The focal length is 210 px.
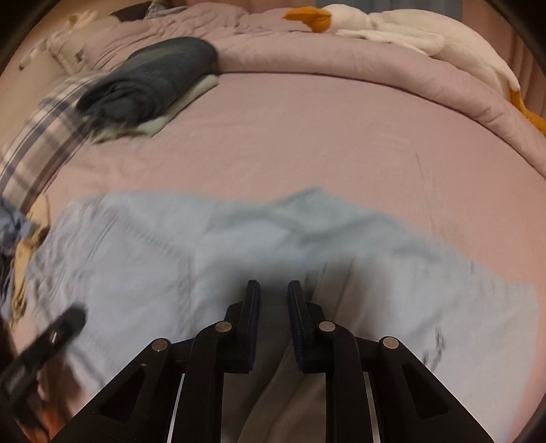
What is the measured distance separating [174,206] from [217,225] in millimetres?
43

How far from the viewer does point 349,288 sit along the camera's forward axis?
0.103m

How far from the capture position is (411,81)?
211 millimetres

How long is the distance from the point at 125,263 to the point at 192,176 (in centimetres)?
8.8

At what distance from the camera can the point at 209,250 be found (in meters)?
0.123

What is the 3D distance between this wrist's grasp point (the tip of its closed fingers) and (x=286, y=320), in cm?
3.0

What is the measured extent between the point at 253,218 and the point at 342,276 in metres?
0.064

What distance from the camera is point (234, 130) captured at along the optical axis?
192mm

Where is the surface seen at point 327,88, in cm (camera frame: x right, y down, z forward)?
(7.5, -19.7, 23.1)

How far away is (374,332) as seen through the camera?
0.290ft

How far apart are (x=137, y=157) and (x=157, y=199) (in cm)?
9.8

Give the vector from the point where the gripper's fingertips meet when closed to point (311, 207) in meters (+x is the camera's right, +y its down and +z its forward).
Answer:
(0.024, -0.053, 0.003)

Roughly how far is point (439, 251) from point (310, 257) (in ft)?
0.285

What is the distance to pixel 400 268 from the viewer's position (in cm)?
10.0

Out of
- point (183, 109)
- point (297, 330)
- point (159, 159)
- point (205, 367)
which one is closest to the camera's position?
point (205, 367)

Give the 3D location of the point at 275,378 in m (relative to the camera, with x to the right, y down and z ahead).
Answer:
(0.002, 0.069, 0.083)

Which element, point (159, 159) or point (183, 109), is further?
point (183, 109)

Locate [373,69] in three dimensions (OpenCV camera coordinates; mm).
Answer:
(156, -253, 223)

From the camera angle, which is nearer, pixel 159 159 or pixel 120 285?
pixel 120 285

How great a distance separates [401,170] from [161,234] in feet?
0.618

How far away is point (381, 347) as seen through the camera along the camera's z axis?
0.063 m

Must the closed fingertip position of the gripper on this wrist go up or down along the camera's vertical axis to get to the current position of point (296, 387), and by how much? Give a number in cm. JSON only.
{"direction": "down", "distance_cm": 3.7}

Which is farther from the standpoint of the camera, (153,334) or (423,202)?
(423,202)

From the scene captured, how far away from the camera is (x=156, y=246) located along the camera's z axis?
0.127 m

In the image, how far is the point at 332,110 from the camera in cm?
19.6

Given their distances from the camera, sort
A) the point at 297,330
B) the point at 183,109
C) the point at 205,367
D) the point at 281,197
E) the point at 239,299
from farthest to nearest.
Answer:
the point at 183,109 > the point at 281,197 > the point at 239,299 > the point at 297,330 > the point at 205,367

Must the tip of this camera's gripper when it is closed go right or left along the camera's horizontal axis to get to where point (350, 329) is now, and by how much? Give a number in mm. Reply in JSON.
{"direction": "right", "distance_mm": 38}
